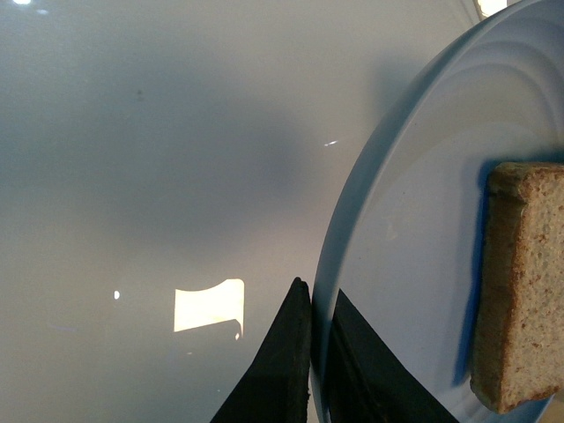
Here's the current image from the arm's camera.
1. Compared with the spot at pixel (456, 100), is the spot at pixel (19, 60) closer to the camera?
no
2. Which is closer to where the photo was taken from, the spot at pixel (175, 102) or the spot at pixel (55, 238)?
spot at pixel (55, 238)
3. So which is further, the spot at pixel (116, 44) or the spot at pixel (490, 401)?
spot at pixel (116, 44)
4. dist the spot at pixel (19, 60) to the spot at pixel (456, 100), in centimeters? Digits only.
35.2
5. How far back from the lens is the spot at pixel (459, 348), in centimeters? Digits only.
15.7
6. how far the spot at pixel (116, 44) from the spot at pixel (175, 102)
In centimeters, please. Digits only.
7.5
7. Determine the distance from the spot at pixel (55, 238) to the spot at pixel (459, 348). In centimeters, please. Digits only.
31.7
